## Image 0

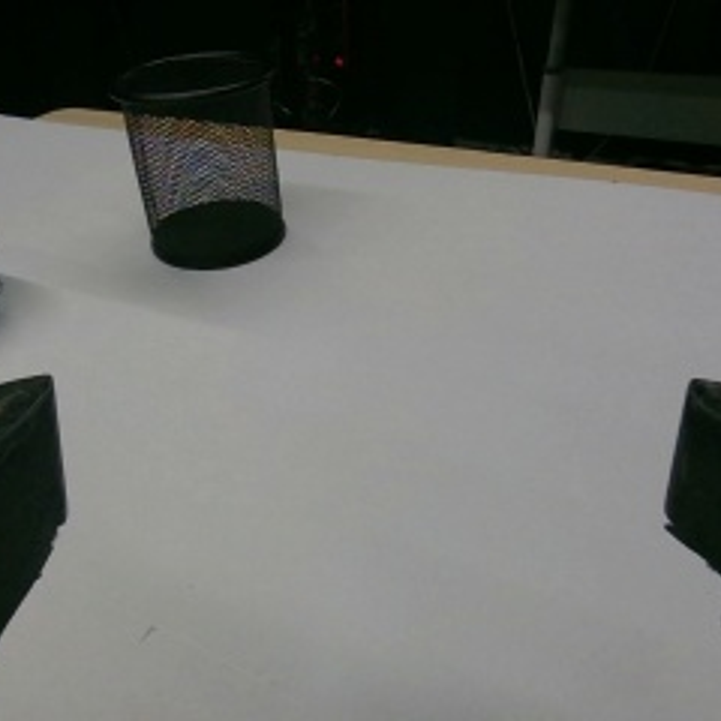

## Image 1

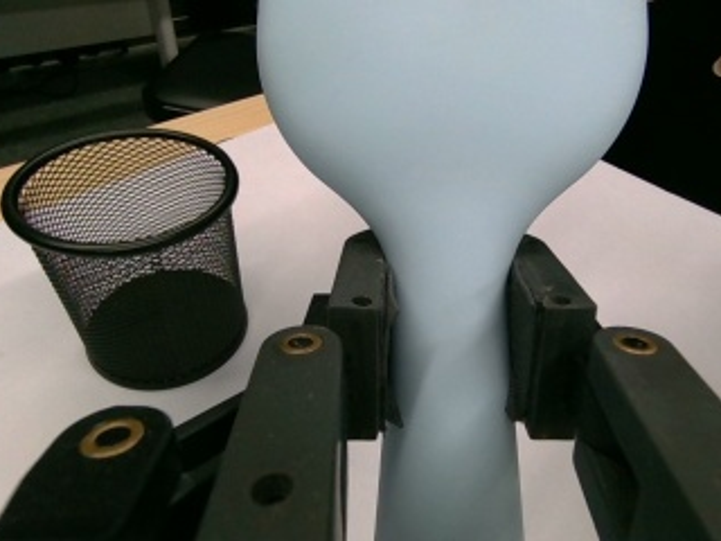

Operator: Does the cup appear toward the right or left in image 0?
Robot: Left
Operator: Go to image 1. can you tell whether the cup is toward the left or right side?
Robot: Left
